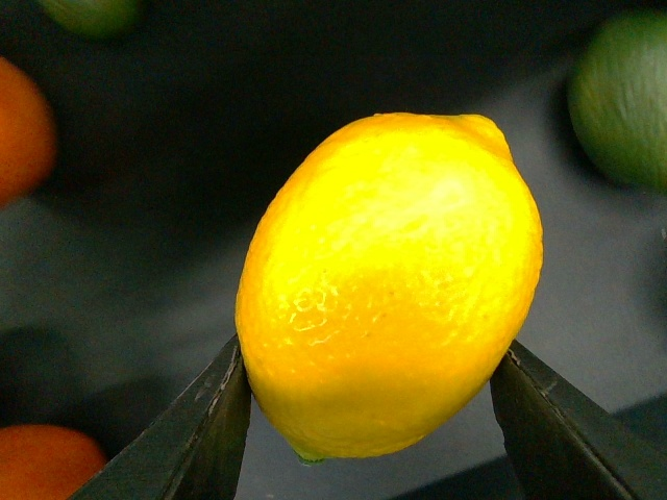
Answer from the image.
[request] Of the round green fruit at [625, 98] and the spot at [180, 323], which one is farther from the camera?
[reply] The spot at [180, 323].
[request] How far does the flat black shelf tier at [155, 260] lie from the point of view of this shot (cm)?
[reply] 26.1cm.
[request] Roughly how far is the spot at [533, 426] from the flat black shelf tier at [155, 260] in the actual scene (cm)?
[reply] 23.9cm.
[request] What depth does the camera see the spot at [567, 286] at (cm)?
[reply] 21.4cm.
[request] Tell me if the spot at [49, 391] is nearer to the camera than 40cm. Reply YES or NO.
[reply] YES.
